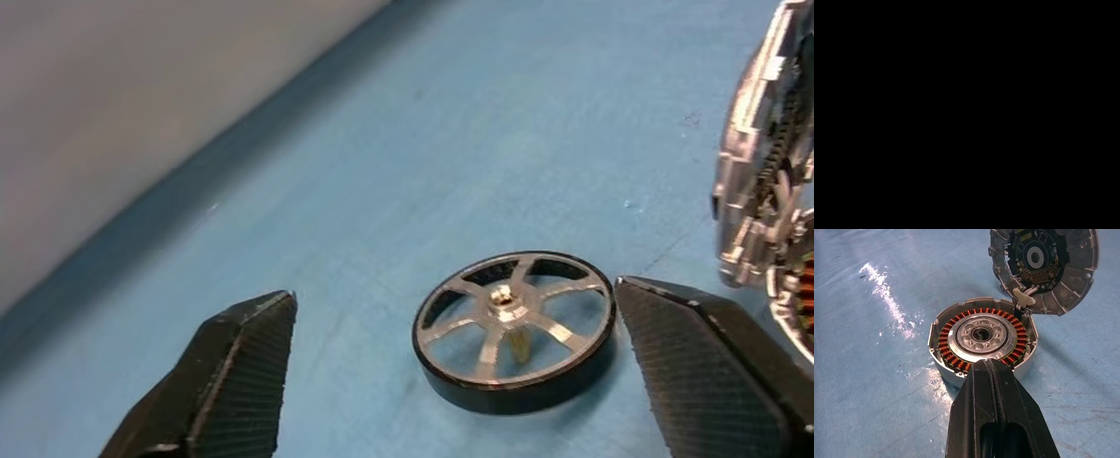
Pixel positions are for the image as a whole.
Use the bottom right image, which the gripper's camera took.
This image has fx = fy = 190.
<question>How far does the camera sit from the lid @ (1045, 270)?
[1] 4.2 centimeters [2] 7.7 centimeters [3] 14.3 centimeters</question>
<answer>[3] 14.3 centimeters</answer>
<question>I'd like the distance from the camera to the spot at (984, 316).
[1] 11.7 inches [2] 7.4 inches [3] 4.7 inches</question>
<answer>[2] 7.4 inches</answer>
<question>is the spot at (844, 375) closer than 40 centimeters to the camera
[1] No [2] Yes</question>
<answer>[2] Yes</answer>
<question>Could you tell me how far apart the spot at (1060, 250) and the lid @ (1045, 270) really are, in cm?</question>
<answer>1.9 centimeters</answer>
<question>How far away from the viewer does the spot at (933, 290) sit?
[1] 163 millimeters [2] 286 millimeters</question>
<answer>[2] 286 millimeters</answer>
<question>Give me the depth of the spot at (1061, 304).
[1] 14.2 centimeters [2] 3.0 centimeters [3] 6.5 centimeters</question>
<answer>[1] 14.2 centimeters</answer>
